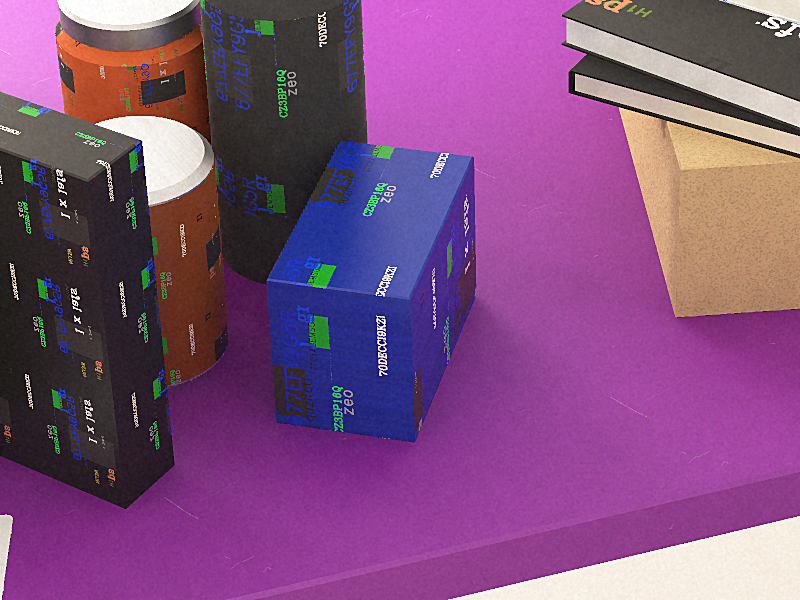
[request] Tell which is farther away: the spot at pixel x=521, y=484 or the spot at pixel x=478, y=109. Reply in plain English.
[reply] Looking at the spot at pixel x=521, y=484 and the spot at pixel x=478, y=109, the one further back is the spot at pixel x=478, y=109.
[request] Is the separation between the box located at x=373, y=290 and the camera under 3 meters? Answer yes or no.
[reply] Yes.
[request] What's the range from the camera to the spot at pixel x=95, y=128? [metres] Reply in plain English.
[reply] Looking through the camera, the spot at pixel x=95, y=128 is about 1.15 meters away.
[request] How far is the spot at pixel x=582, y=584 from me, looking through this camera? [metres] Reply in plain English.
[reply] Looking through the camera, the spot at pixel x=582, y=584 is about 2.38 meters away.
